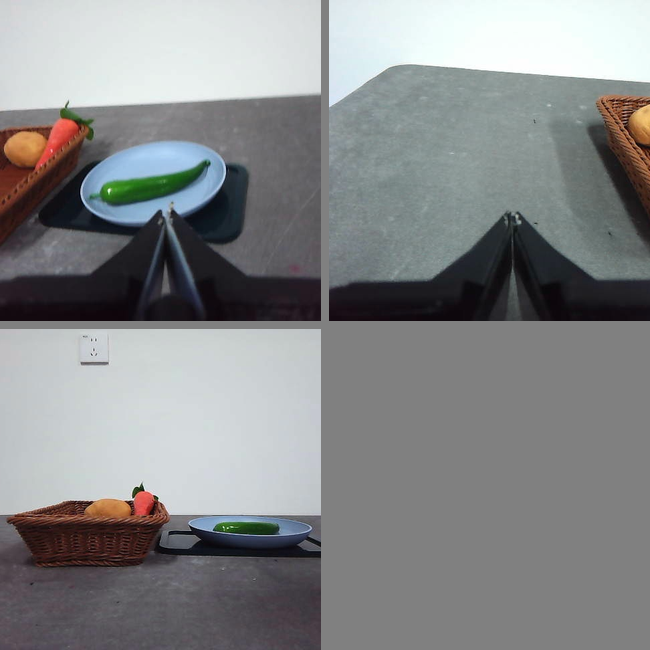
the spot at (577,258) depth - 261 millimeters.
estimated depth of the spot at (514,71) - 729 millimeters.
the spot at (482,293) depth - 73 millimeters.
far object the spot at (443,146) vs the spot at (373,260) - The spot at (443,146).
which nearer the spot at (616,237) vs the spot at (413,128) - The spot at (616,237).
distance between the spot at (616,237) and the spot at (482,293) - 246 millimeters.
